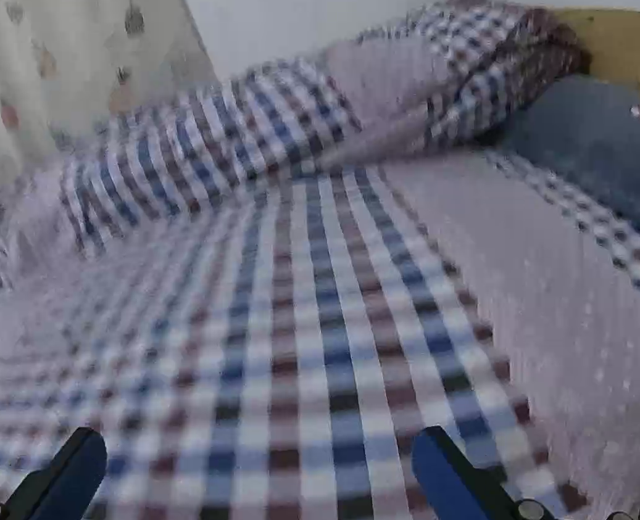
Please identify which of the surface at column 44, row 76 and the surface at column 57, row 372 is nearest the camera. the surface at column 57, row 372
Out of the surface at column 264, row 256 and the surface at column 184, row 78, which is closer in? the surface at column 264, row 256
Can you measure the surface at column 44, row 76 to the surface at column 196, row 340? 126.6 cm
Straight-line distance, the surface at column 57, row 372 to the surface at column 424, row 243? 51.0 cm
